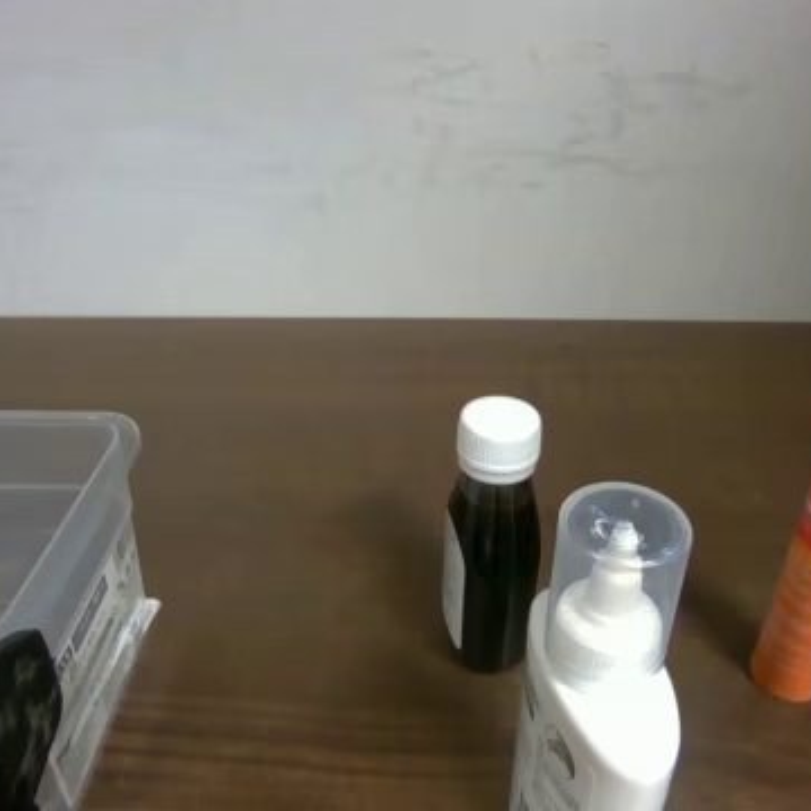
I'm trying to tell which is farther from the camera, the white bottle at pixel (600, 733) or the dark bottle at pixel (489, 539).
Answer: The dark bottle
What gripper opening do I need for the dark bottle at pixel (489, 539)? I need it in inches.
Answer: About 1.4 in
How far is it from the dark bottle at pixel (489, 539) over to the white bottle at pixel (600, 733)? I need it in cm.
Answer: About 10.7 cm
